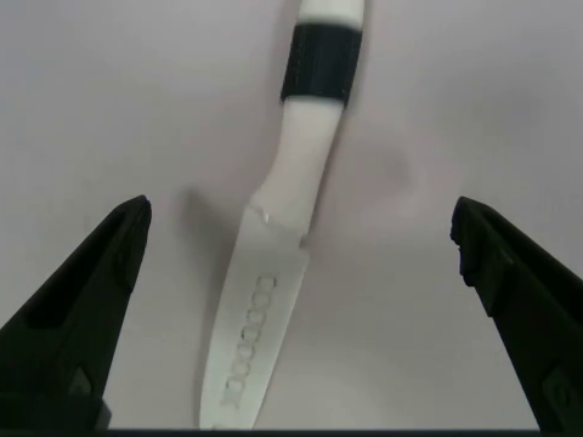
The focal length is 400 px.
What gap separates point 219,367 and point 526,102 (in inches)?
6.19

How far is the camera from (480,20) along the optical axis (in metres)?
0.146

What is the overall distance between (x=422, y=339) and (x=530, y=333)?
0.081m

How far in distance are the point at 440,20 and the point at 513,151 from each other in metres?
0.056

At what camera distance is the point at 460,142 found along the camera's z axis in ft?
0.501

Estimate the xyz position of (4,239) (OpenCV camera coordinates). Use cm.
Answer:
(-11.1, 0.8, 14.8)

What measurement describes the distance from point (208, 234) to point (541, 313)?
0.109 meters

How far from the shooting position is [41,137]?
14.3 centimetres

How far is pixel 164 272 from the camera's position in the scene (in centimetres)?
15.4

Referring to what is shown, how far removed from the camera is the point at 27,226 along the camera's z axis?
0.148 meters

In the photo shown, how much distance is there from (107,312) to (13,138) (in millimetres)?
95

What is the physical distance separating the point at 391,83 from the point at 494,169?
5.2cm

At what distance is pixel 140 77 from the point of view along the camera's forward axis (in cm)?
14.1

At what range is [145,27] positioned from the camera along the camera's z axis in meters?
0.139

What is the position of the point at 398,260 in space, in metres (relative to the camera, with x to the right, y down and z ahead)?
(0.042, 0.017, 0.159)

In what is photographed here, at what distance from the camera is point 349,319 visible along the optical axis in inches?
6.36

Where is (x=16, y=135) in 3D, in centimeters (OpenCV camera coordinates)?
(-10.2, -3.1, 14.2)

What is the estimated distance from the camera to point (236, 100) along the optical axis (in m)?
0.145
